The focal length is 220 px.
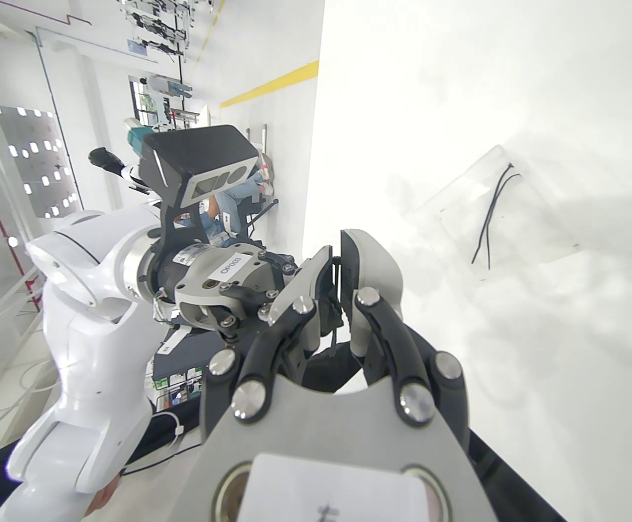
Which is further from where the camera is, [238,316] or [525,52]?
[525,52]

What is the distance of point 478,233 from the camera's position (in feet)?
0.71

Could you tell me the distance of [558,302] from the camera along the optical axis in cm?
17.4

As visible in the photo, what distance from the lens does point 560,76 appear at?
0.533 ft

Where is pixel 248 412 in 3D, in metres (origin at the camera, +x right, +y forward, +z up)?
(-0.022, 0.055, -0.042)

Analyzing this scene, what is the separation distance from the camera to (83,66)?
152.10 inches

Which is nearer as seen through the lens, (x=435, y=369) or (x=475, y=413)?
(x=435, y=369)

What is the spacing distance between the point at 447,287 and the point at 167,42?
6.68m

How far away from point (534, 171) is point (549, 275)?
0.09 metres

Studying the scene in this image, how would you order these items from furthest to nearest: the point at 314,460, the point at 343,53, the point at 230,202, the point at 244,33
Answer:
the point at 244,33 → the point at 230,202 → the point at 343,53 → the point at 314,460

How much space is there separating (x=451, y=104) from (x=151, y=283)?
1.079 feet

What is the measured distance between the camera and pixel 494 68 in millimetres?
195

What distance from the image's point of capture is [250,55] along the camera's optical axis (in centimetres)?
262.0

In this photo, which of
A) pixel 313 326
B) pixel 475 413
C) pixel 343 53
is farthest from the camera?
pixel 343 53

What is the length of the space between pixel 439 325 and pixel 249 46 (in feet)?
11.78

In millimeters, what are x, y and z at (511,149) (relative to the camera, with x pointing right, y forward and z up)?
(152, 190, 82)

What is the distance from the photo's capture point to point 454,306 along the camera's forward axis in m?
0.24

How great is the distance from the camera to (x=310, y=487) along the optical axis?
0.04 m

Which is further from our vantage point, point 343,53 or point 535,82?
point 343,53

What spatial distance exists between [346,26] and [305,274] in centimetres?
43.0

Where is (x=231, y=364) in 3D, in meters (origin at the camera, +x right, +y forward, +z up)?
(-0.032, 0.068, -0.038)

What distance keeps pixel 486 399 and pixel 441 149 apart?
264 mm

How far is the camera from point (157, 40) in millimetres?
4238
